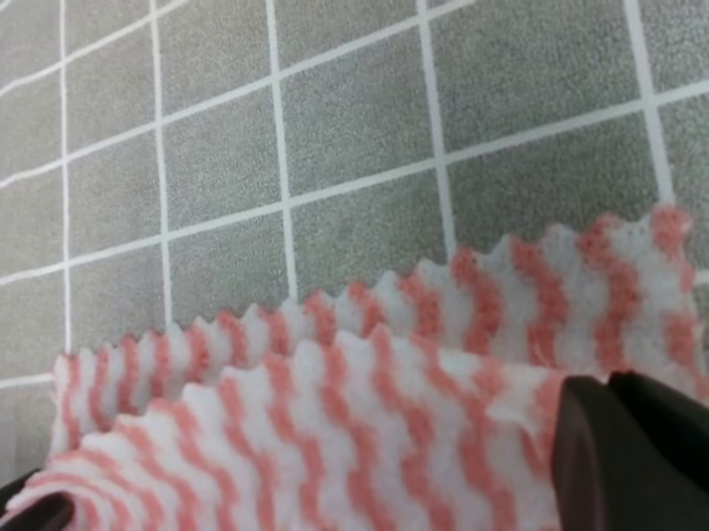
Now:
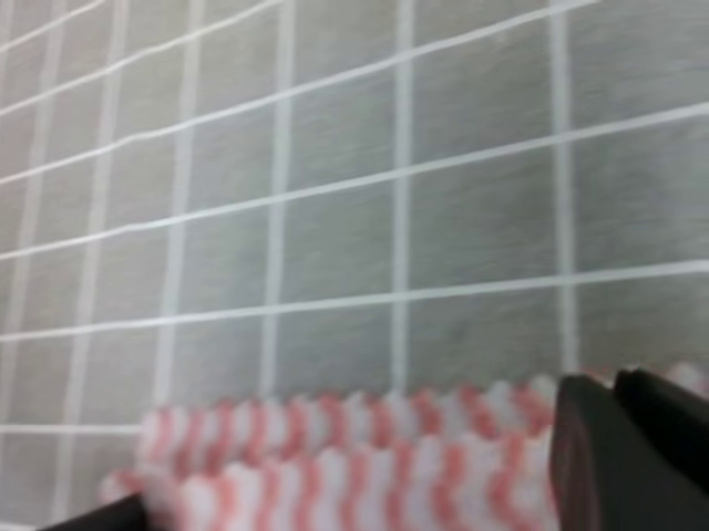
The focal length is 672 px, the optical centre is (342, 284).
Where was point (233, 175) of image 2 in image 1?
[113, 105]
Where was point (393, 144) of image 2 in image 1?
[265, 49]
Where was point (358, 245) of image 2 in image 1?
[241, 158]
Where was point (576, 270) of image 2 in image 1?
[447, 150]
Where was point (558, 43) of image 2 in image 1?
out of view
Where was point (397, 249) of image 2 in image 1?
[279, 156]
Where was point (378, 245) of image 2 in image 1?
[261, 155]
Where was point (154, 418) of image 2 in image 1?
[63, 365]
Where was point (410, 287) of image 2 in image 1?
[295, 192]
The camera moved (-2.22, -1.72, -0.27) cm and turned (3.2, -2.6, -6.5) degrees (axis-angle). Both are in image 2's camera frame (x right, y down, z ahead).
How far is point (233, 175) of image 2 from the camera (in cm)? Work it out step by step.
Same point in image 1: (113, 105)
Lens distortion: small
With the camera's turn undone = (113, 105) rotated by (-3.2, 2.6, 6.5) degrees = (168, 124)
Disparity in x = 168 - 233 = -65 px
Pixels from centre = 168 - 342 = -174 px
Depth = (focal length * move right - pixels from centre * move ahead) / disparity = (672 * (-2.22) - (-174) * (-0.27)) / (-65) = (-1491.84 - 46.98) / (-65) = -1538.82 / (-65) = 23.7 cm
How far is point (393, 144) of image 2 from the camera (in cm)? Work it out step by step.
Same point in image 1: (265, 49)
Lens distortion: small
With the camera's turn undone = (265, 49) rotated by (-3.2, 2.6, 6.5) degrees = (321, 86)
Disparity in x = 321 - 393 = -72 px
Pixels from centre = 321 - 342 = -21 px
Depth = (focal length * move right - pixels from centre * move ahead) / disparity = (672 * (-2.22) - (-21) * (-0.27)) / (-72) = (-1491.84 - 5.67) / (-72) = -1497.51 / (-72) = 20.8 cm
